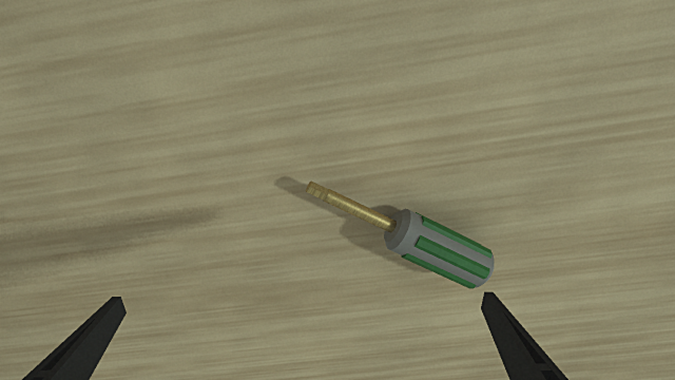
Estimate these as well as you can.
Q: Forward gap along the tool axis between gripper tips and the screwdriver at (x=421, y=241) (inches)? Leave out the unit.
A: 2.7
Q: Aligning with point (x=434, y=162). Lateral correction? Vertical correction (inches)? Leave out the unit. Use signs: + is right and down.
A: 2.4, -0.3
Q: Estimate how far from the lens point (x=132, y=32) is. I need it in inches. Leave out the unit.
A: 6.4
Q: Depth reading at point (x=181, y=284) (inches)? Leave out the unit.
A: 9.3
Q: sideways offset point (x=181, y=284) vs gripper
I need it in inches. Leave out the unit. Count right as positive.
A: -3.4
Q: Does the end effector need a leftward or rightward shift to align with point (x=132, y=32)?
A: left
